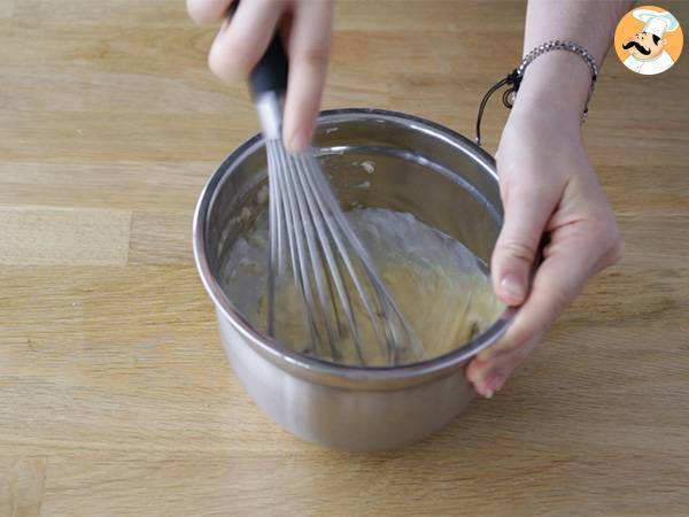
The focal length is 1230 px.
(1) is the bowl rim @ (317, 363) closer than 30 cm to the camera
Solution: no
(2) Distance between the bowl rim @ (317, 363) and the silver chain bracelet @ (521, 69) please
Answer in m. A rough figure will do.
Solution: 0.26 m
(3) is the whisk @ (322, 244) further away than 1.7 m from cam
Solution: no
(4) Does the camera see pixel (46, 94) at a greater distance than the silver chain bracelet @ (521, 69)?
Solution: yes
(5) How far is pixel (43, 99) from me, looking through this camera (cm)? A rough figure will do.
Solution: 92 cm
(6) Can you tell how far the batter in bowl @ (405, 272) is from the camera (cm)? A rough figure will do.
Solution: 82 cm
